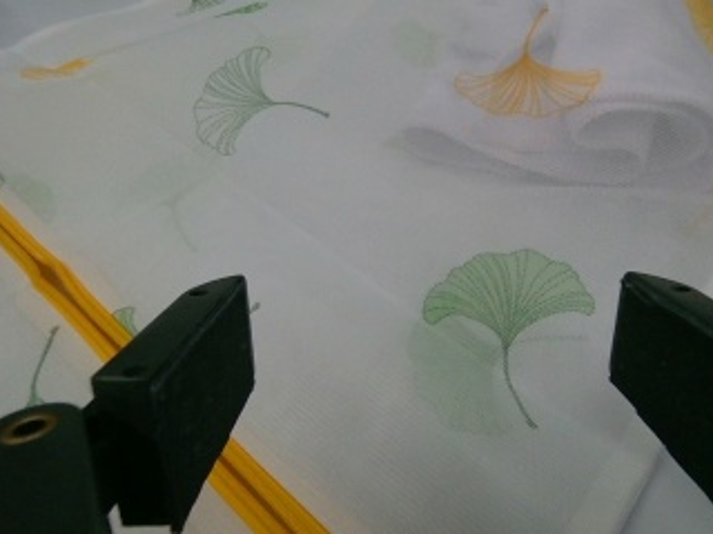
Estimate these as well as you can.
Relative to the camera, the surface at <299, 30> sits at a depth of 12.1 inches.
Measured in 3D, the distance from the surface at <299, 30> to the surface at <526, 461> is 11.0 inches.
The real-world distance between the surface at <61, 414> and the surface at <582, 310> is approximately 6.0 inches.
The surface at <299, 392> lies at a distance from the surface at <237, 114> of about 6.0 inches.
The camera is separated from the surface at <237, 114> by 9.7 inches.
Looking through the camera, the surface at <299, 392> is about 6.3 inches away.
